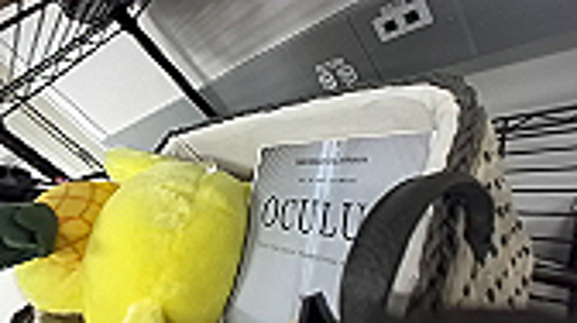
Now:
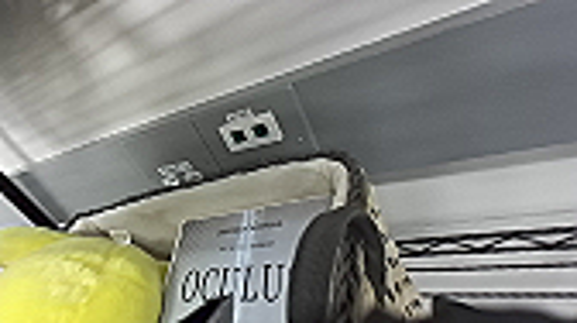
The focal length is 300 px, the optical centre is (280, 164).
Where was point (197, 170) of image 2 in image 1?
[349, 64]
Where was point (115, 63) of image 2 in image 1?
out of view
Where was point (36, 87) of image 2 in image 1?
[215, 15]
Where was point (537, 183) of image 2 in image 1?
out of view
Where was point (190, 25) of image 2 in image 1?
out of view
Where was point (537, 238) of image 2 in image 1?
out of view
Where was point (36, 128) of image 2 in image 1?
[213, 51]
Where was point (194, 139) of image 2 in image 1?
[348, 36]
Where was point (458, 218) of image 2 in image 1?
out of view
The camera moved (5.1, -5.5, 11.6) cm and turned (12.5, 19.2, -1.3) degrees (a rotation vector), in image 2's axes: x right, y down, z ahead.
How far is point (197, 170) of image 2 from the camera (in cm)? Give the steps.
Same point in image 1: (349, 64)
Lens distortion: small
Corrected for the turn = (349, 64) rotated by (-12.5, -19.2, 1.3) degrees = (247, 135)
Parallax in x = 247 − 197 = 50 px
Pixels from centre = 247 − 280 = -33 px
Depth = (focal length × move right − pixels from centre × move ahead) / parallax = (300 × 5.1 − (-33) × 11.6) / 50 = (1530 − (-382.8)) / 50 = 1912.8 / 50 = 38.3 cm
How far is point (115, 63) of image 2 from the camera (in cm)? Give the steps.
Same point in image 1: out of view, so can't triangulate
Estimated depth ≈ 38.5 cm
